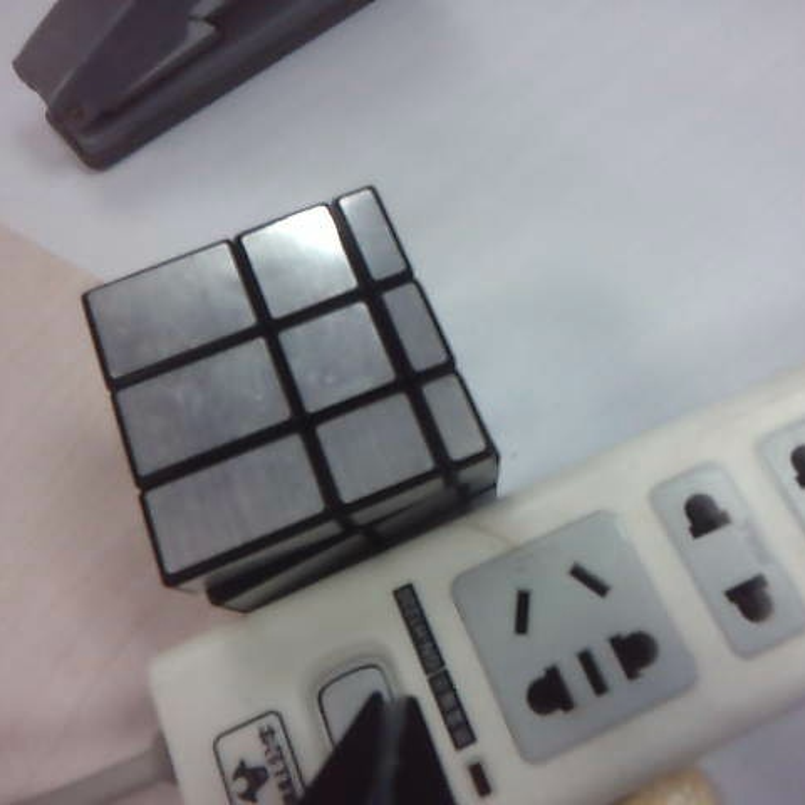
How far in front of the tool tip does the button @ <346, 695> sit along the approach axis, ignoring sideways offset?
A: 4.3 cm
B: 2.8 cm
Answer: B
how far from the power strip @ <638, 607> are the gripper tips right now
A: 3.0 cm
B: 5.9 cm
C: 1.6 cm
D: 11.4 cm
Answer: B
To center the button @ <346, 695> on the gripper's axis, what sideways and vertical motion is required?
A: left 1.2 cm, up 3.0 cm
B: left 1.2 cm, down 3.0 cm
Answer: B
